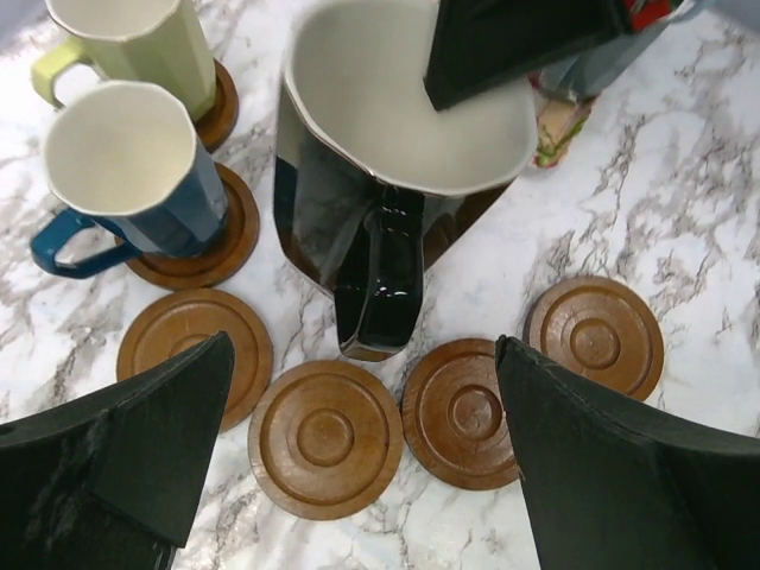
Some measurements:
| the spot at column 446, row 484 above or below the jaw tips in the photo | below |
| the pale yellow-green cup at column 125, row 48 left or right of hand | left |
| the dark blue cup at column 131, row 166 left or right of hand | left |
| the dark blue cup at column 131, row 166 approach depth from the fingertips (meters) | 0.14 |
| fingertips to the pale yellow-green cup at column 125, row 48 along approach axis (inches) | 8 |
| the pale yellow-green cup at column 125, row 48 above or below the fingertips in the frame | above |
